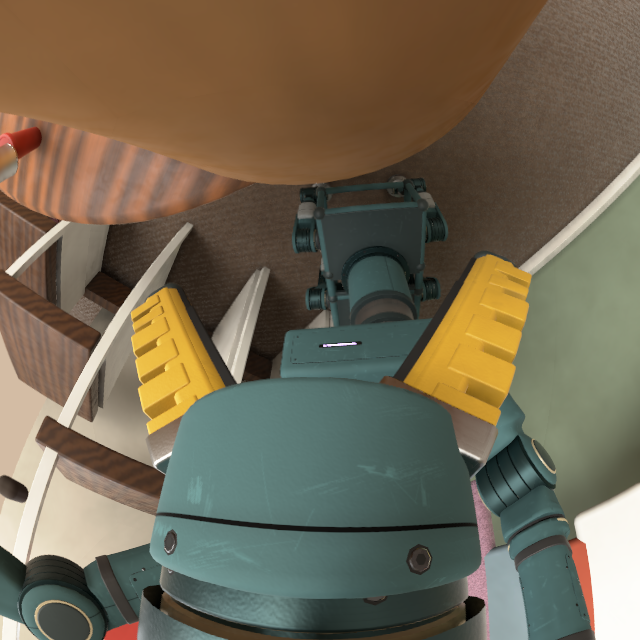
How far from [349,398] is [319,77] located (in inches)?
3.49

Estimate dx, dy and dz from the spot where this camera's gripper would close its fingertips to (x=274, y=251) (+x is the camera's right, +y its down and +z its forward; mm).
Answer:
(-213, -308, 1242)

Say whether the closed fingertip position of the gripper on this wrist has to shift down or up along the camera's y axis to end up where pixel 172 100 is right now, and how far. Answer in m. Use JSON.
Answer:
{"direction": "up", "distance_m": 0.054}

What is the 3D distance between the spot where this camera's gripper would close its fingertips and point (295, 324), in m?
1.571

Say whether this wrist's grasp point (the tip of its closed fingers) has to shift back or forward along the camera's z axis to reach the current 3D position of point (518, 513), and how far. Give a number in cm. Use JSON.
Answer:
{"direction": "forward", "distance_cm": 16.8}

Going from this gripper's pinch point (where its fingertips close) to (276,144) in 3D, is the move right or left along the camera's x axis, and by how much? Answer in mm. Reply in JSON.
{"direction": "left", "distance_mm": 25}

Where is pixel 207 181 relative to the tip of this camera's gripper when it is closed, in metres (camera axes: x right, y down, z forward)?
(-0.172, -0.200, 0.282)

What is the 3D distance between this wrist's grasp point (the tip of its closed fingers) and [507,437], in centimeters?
42.2

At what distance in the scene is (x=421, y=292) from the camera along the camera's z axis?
87.0 cm

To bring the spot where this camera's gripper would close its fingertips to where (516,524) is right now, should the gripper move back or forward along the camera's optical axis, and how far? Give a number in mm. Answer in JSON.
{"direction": "forward", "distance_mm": 153}

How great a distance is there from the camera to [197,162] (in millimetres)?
207

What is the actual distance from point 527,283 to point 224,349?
1175 millimetres

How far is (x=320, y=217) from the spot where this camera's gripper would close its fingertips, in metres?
0.648

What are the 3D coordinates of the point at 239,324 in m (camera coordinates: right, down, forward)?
(-0.317, 0.018, 1.152)

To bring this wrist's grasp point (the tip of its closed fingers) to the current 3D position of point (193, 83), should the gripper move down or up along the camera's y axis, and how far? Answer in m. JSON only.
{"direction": "up", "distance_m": 0.052}

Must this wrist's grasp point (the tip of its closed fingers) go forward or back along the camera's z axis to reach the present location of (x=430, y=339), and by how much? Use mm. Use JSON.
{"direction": "back", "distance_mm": 43}

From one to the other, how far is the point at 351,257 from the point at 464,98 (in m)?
0.639

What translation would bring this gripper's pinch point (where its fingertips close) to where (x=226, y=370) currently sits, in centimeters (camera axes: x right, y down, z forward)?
(-2.7, 2.4, -4.1)

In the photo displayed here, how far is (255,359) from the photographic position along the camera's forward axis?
1812 millimetres

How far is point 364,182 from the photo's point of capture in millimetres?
1119
